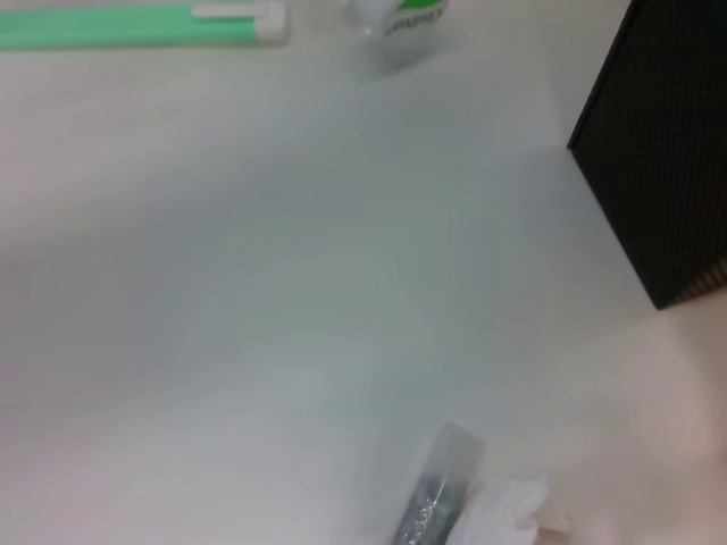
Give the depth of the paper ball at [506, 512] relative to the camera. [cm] around 21.8 cm
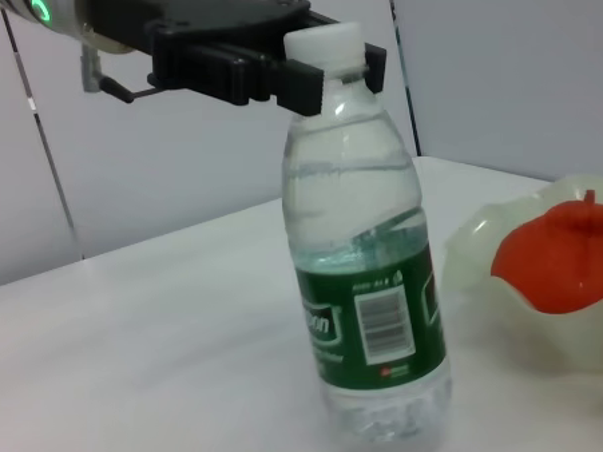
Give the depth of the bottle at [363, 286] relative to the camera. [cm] around 34.1 cm
